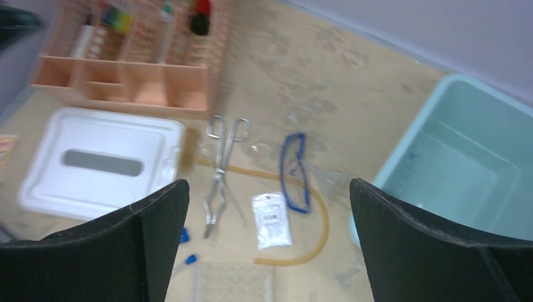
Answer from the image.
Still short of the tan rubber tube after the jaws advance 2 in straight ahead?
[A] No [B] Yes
B

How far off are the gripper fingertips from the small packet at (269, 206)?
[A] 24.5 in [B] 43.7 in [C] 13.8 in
C

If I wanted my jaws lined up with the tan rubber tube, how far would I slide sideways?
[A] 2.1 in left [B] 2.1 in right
B

